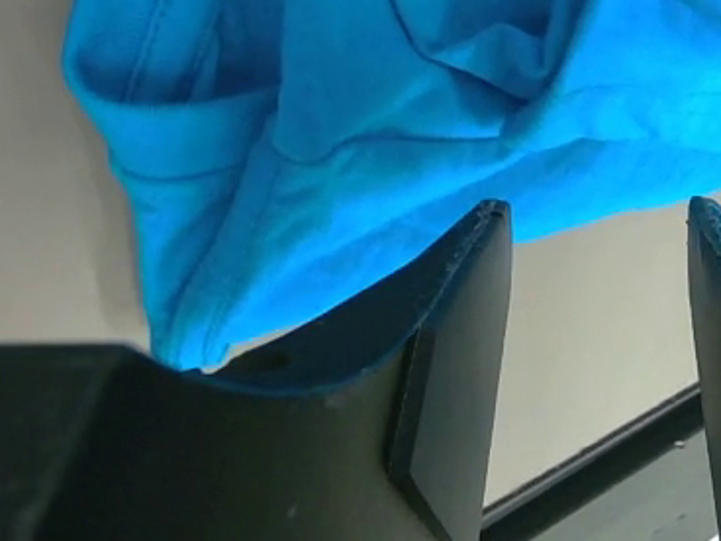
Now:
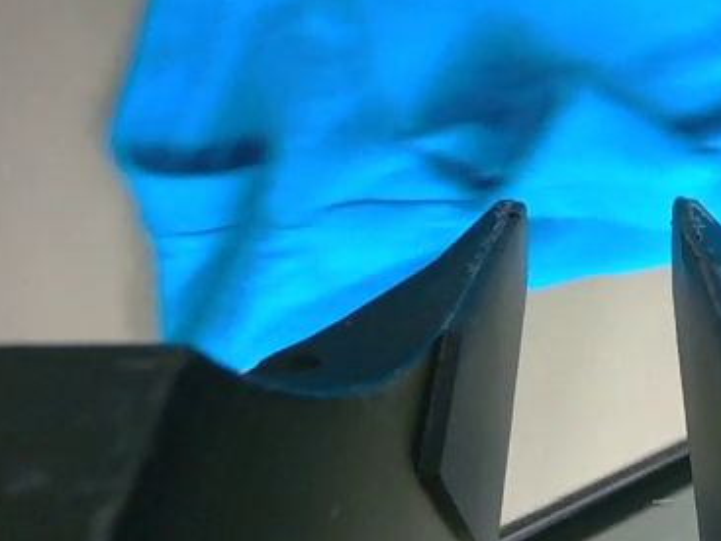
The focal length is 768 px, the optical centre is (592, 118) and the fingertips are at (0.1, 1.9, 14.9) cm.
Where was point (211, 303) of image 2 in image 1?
[205, 266]
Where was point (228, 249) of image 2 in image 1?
[220, 200]
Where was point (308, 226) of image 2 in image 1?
[321, 164]
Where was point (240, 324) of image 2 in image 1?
[243, 290]
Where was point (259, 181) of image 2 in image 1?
[254, 112]
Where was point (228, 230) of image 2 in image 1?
[218, 175]
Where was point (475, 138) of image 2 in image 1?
[505, 44]
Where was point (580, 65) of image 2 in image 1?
out of view
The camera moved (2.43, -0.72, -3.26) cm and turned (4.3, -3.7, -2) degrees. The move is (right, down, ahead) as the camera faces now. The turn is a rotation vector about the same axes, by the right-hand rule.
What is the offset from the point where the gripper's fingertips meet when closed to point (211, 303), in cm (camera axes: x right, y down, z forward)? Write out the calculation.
Same point in image 1: (205, 266)
Lens distortion: small
With the camera's turn undone = (205, 266) rotated by (-4.3, 3.7, 2) degrees = (254, 309)
Disparity in x = 254 − 211 = 43 px
Pixels from centre = 254 − 592 = -338 px
Depth = (focal length × move right − pixels from centre × move ahead) / disparity = (768 × 2.43 − (-338) × (-3.26)) / 43 = (1866.24 − 1101.88) / 43 = 764.36 / 43 = 17.8 cm
Right of the camera = (x − centre x) × depth / focal length = (211 − 592) × 17.8 / 768 = -8.8 cm
Down from the camera = (y − centre y) × depth / focal length = (303 − 118) × 17.8 / 768 = 4.3 cm
Offset = (right, down, depth) − fingertips = (-8.8, 4.3, 17.8) − (0.1, 1.9, 14.9) = (-8.9, 2.4, 2.9) cm
Between the fingers? no
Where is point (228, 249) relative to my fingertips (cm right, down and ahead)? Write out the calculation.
Same point in image 1: (220, 200)
Lens distortion: small
With the camera's turn undone = (220, 200) rotated by (-4.3, 3.7, 2) degrees = (273, 244)
Disparity in x = 273 − 228 = 45 px
Pixels from centre = 273 − 592 = -319 px
Depth = (focal length × move right − pixels from centre × move ahead) / disparity = (768 × 2.43 − (-319) × (-3.26)) / 45 = (1866.24 − 1039.94) / 45 = 826.3 / 45 = 18.4 cm
Right of the camera = (x − centre x) × depth / focal length = (228 − 592) × 18.4 / 768 = -8.7 cm
Down from the camera = (y − centre y) × depth / focal length = (249 − 118) × 18.4 / 768 = 3.1 cm
Offset = (right, down, depth) − fingertips = (-8.7, 3.1, 18.4) − (0.1, 1.9, 14.9) = (-8.8, 1.2, 3.5) cm
Between the fingers? no
